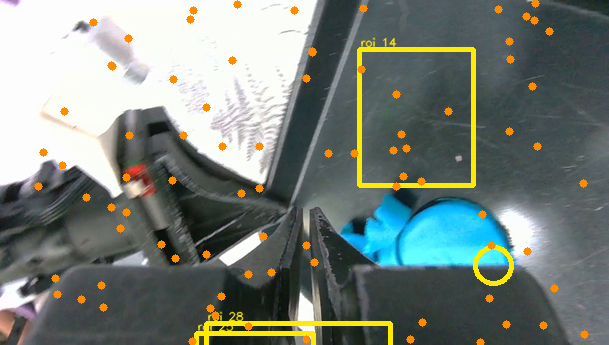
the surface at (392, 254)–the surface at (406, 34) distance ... 13.4 cm
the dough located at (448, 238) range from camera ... 17.8 cm
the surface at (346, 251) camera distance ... 9.0 cm
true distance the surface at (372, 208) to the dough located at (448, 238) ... 5.3 cm
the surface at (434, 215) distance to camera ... 18.0 cm
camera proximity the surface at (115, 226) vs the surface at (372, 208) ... the surface at (115, 226)
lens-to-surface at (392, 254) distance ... 20.4 cm
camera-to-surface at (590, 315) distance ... 15.0 cm
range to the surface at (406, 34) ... 17.2 cm
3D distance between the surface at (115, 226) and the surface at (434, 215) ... 18.4 cm
